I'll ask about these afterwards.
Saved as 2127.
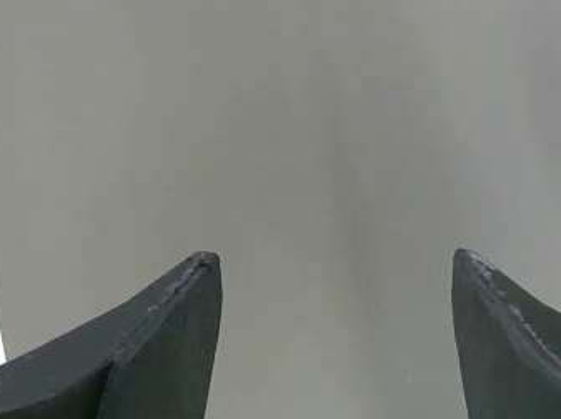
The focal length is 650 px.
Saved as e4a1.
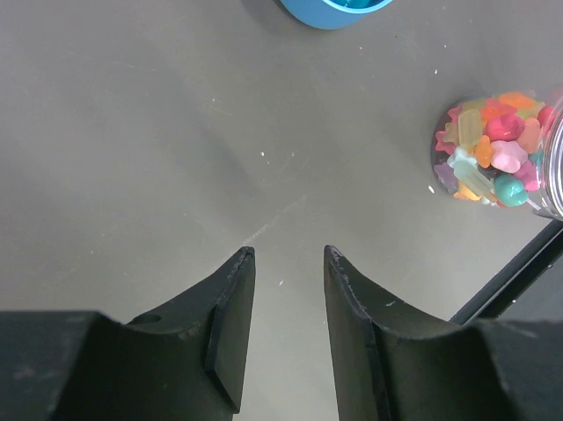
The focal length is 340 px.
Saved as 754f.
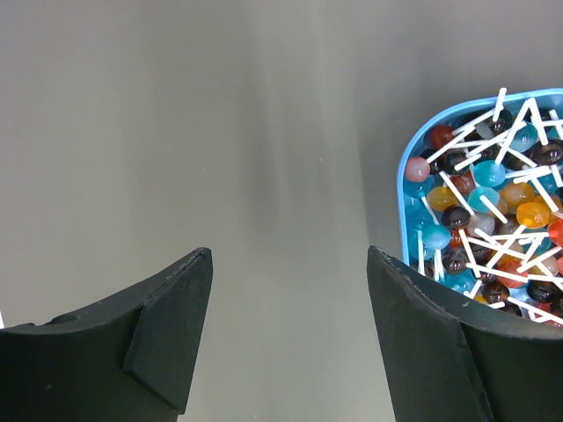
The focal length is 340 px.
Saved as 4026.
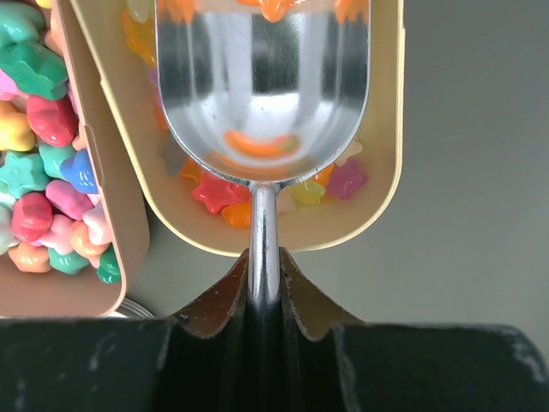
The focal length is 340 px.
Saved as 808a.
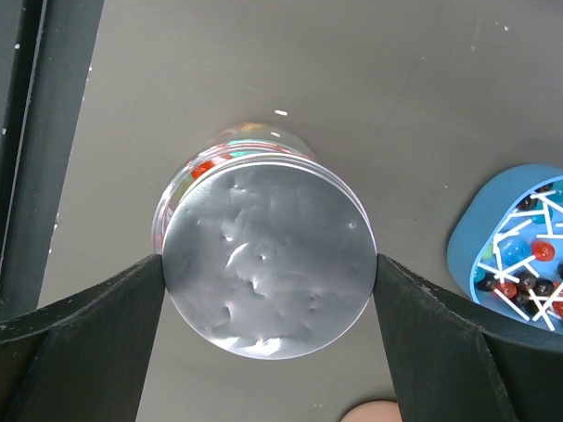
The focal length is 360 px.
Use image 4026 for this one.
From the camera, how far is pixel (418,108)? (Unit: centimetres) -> 15.9 centimeters.
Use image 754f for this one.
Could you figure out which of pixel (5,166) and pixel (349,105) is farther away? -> Pixel (5,166).
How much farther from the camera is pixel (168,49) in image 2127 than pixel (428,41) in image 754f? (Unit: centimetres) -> 16.2 centimeters.
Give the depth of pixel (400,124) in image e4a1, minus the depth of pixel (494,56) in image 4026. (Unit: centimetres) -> 11.0 centimeters.
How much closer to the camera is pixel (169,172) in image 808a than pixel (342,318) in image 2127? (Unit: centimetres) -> 7.8 centimeters.
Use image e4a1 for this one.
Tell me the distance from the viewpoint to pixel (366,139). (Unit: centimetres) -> 25.0 centimeters.
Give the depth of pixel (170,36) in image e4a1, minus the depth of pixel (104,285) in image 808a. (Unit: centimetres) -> 8.9 centimeters.
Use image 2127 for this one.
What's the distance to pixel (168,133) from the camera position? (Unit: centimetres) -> 35.8 centimeters.
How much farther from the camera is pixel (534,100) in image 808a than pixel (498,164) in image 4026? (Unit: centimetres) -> 6.1 centimeters.
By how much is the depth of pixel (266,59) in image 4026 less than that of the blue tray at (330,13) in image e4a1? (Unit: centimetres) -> 8.2 centimeters.
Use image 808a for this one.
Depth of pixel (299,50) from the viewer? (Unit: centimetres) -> 21.8 centimeters.
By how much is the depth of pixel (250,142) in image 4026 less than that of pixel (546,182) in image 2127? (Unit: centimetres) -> 16.4 centimeters.
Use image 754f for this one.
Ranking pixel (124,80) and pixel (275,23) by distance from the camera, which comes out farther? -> Pixel (124,80).
